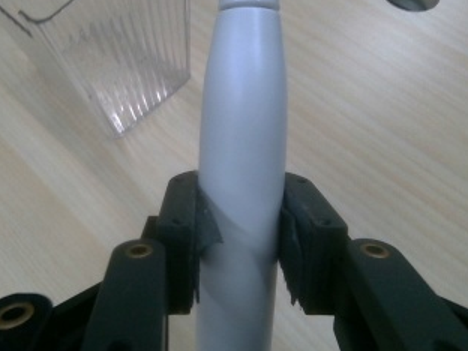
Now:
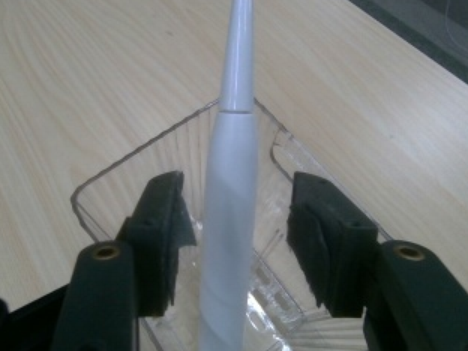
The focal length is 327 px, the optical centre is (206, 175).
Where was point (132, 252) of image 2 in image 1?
on the gripper
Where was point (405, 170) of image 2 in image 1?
out of view
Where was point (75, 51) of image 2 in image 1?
out of view
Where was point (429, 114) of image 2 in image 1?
out of view
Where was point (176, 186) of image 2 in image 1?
on the gripper
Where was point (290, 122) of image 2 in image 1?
out of view
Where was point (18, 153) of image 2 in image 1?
out of view
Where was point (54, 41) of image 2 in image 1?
out of view
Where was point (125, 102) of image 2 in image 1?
out of view
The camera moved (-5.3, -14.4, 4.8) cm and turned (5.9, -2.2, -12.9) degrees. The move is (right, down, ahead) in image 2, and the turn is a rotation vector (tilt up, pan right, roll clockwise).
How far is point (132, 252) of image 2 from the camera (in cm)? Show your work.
Match in image 1: it moves with the camera, so can't triangulate
Depth by eye: about 7.0 cm
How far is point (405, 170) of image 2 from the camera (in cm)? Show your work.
Match in image 1: out of view, so can't triangulate
Depth by eye: about 26.9 cm
